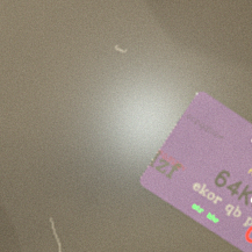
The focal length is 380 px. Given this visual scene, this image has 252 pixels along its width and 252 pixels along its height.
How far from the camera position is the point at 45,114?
0.183 meters

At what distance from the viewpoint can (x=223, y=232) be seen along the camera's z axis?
184mm

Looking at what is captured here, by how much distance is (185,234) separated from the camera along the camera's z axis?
0.607 ft

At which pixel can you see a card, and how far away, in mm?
(241, 182), 183 mm

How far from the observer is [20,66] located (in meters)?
0.182

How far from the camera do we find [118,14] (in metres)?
0.180

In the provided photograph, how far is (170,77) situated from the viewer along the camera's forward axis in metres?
0.182
